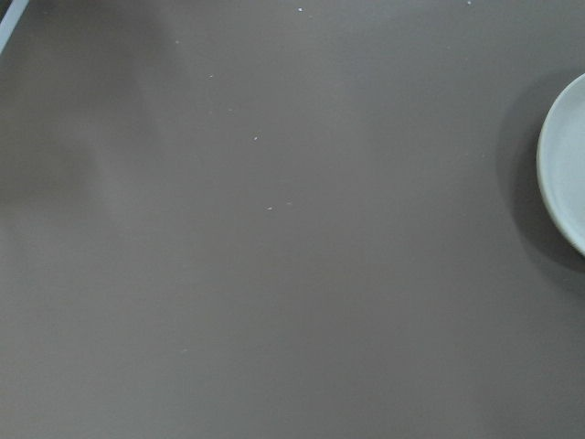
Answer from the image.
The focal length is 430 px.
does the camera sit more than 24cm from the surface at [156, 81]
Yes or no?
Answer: yes
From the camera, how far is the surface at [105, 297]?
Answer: 36.7cm
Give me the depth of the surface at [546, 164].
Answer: 38.7cm
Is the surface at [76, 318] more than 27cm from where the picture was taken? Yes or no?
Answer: yes
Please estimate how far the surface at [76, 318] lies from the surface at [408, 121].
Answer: 34.5cm
